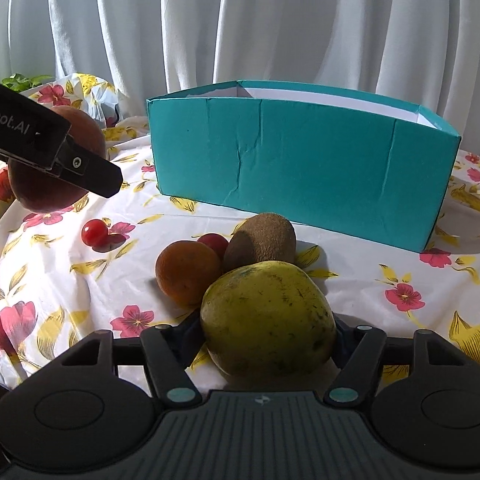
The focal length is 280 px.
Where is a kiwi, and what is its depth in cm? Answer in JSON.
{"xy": [262, 240], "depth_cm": 17.1}
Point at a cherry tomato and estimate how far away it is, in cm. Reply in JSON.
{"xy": [95, 232], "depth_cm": 21.2}
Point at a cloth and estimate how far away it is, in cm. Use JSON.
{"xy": [424, 295], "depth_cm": 17.8}
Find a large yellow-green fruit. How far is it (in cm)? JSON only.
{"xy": [266, 314], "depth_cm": 9.5}
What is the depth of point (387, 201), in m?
0.204
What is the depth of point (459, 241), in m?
0.234
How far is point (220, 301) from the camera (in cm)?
10.4
